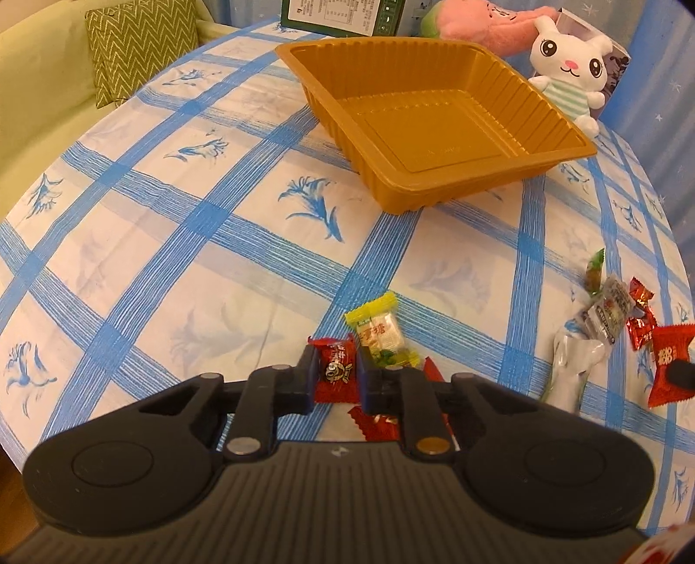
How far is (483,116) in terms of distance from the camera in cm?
33.2

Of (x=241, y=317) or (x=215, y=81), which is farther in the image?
(x=215, y=81)

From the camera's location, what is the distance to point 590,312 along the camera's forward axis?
0.196m

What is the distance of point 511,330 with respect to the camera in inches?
7.94

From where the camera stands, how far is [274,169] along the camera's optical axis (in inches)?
9.75

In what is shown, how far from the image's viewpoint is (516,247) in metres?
0.241

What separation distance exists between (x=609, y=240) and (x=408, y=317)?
0.279 m

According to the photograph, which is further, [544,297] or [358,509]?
[544,297]

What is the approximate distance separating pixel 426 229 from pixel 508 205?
3.93 inches

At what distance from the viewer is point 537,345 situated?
19.8 centimetres

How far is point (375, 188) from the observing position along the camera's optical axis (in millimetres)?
222

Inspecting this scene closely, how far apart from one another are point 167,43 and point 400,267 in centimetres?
112.9

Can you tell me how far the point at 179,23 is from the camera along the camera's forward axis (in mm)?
749

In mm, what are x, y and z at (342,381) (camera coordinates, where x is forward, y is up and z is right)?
(141, -48, 2)

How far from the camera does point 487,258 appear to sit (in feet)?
0.757

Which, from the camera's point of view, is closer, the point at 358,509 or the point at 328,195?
the point at 358,509

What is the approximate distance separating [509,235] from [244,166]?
0.746 feet

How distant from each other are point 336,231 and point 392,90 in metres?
0.213

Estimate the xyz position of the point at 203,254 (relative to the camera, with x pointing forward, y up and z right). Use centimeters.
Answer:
(20.1, 1.3, -8.9)

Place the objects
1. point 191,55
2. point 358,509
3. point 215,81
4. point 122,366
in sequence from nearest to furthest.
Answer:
point 358,509, point 122,366, point 215,81, point 191,55

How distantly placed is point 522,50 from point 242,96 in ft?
1.505

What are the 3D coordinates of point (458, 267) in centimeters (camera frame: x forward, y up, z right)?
(22.2, 0.5, 8.6)

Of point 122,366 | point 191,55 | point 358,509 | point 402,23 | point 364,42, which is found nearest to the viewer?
point 358,509
